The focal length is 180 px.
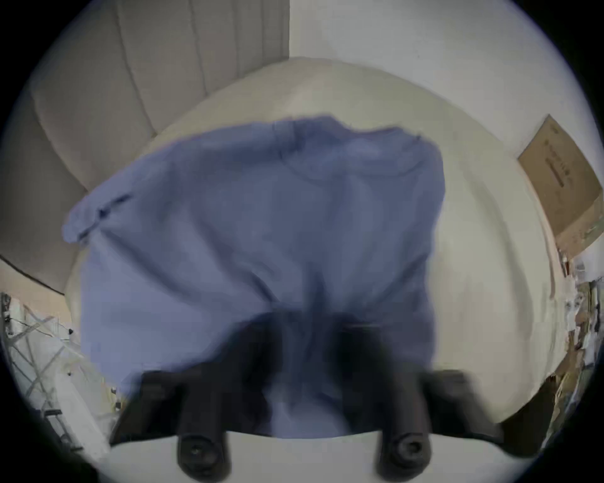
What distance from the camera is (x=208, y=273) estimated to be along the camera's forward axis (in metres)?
0.15

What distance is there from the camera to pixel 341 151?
0.701ft

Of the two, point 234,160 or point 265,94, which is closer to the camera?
point 234,160

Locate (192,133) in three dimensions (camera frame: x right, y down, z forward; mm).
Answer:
(-170, -167, 208)

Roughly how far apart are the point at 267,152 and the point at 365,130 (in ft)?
0.50

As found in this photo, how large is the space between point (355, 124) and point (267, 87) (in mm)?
232

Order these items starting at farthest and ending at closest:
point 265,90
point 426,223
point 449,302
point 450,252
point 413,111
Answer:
point 413,111 > point 265,90 > point 426,223 > point 450,252 > point 449,302

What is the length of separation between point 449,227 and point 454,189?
0.09 m

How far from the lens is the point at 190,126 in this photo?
0.713ft

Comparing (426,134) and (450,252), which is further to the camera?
(426,134)

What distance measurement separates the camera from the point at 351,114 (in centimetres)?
25.0

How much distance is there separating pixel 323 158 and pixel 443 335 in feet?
0.79

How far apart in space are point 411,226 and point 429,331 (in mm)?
116

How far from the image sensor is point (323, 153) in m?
0.21

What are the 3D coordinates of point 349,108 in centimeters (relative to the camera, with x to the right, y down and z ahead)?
(8.5, -24.4, 26.1)

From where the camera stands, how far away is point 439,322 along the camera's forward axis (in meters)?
0.13

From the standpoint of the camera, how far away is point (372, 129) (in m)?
0.23

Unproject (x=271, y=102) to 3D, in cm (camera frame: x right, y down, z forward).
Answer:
(-5.5, -24.7, 25.1)

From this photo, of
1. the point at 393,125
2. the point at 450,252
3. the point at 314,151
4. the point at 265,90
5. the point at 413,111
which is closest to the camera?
the point at 450,252

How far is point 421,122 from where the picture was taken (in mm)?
295

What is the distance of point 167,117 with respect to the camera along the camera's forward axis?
0.22 meters

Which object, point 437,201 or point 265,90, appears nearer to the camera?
point 437,201

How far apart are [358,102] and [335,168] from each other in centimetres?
22.8
